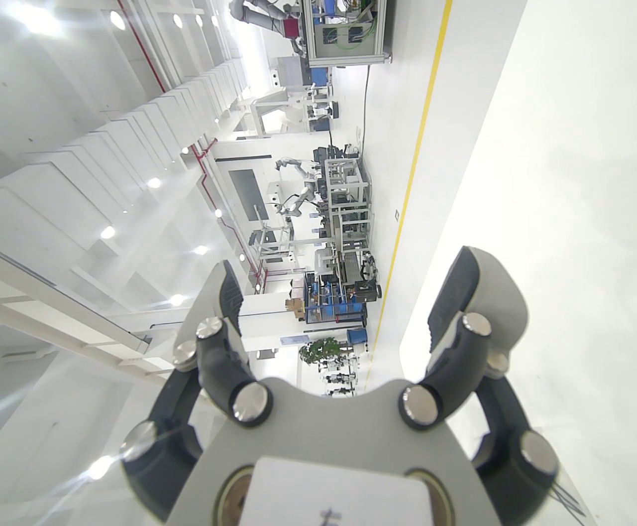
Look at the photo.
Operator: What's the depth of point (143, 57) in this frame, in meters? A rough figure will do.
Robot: About 5.96 meters
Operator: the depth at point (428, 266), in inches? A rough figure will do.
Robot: About 83 inches
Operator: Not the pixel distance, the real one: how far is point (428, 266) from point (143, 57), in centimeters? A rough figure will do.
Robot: About 894 centimeters
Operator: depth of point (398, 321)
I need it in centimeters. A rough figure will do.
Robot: About 319 centimeters
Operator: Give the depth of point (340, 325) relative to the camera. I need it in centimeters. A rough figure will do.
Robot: About 631 centimeters
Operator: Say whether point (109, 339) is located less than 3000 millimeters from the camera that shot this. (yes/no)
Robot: No
